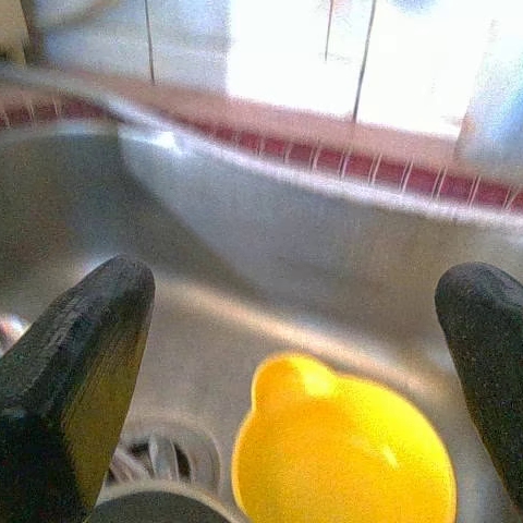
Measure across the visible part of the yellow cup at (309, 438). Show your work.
Actual span ≈ 10.7 cm
Edge pixels: (236, 438), (439, 438)
Span in the image = 439 - 236 = 203 px
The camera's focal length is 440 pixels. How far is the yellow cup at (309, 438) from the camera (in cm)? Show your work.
Distance = focal length * actual span / span in the image = 440 * 10.7 / 203 = 23.2 cm
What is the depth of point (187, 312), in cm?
36.1
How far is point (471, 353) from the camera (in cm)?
8.6
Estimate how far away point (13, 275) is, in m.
0.345
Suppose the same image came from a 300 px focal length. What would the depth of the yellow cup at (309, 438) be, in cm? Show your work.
Distance = focal length * actual span / span in the image = 300 * 10.7 / 203 = 15.8 cm
